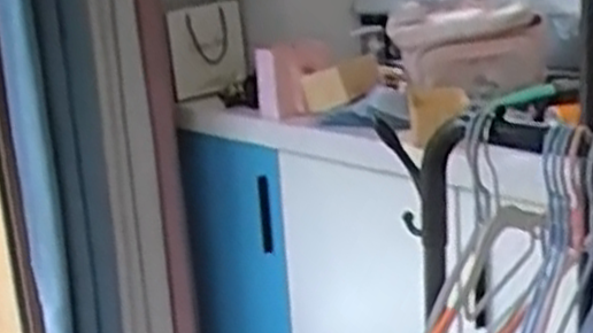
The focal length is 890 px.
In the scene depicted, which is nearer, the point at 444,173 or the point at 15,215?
the point at 444,173

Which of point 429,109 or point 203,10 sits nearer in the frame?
point 429,109

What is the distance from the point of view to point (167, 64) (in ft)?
5.605

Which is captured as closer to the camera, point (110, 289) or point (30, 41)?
point (30, 41)

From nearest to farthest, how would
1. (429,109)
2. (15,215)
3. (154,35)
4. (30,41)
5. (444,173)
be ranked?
(444,173), (429,109), (30,41), (154,35), (15,215)

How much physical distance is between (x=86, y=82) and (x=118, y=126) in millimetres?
103

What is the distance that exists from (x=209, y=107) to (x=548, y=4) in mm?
658

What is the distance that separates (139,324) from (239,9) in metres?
0.687

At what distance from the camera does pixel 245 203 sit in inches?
65.44

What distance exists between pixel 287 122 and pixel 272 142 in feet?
0.167

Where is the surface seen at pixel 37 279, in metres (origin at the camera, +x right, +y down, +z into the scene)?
(-0.523, 0.229, 1.767)

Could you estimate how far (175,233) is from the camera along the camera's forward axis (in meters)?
1.784

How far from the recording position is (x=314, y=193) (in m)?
1.627

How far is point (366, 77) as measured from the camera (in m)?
1.532

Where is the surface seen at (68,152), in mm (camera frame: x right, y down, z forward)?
(-417, -26, 1605)

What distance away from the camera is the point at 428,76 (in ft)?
4.632

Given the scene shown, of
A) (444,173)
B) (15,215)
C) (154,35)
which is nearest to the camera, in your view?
(444,173)

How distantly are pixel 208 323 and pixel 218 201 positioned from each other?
317 millimetres

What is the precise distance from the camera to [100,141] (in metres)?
1.624

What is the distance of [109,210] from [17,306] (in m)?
0.665

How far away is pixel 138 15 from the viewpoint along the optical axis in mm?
1586

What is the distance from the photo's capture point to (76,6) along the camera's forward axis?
151.7cm

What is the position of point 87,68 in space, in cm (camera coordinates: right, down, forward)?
(-37.4, -17.6, 157.5)
